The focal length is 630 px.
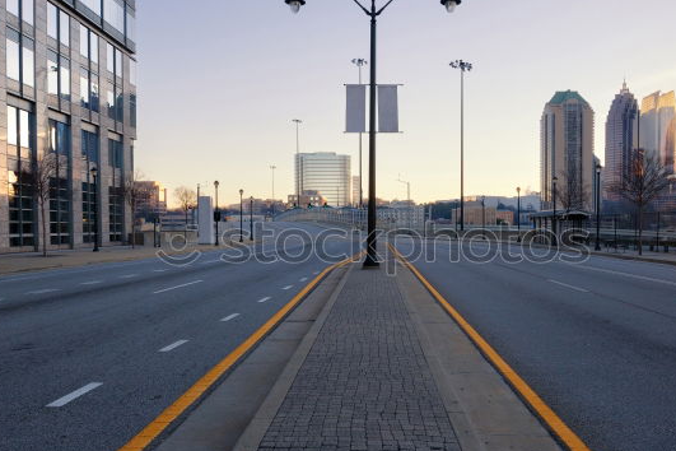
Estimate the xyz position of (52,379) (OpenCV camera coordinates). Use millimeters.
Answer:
(-3177, 1731, 7243)

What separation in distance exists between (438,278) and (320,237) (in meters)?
55.6

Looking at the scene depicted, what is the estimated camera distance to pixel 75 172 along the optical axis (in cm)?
4711

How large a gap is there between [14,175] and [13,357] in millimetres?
34849

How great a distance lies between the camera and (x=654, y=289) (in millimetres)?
16547

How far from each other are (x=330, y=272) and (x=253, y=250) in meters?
24.2

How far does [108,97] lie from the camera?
174 ft

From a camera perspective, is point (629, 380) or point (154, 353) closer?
point (629, 380)

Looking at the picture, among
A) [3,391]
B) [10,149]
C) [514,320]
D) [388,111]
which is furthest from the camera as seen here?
[10,149]

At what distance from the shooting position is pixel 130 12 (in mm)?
56808

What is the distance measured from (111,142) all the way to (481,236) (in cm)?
4068

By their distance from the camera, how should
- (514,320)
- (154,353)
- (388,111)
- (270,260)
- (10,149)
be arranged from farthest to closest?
(10,149) → (270,260) → (388,111) → (514,320) → (154,353)

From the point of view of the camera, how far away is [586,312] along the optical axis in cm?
1220

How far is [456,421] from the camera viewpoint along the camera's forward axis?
4.80 m

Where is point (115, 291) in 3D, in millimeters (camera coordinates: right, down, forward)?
(-5997, 1807, 17519)

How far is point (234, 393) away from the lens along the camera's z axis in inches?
256

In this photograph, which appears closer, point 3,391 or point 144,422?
point 144,422

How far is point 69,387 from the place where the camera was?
6.83 metres

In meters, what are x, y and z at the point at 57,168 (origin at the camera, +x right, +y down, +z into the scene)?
(-17.54, -3.49, 41.23)

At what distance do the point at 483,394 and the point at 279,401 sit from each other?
211 cm

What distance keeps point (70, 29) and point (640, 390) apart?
48190 millimetres

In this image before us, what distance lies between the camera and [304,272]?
2420cm

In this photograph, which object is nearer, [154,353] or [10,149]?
[154,353]
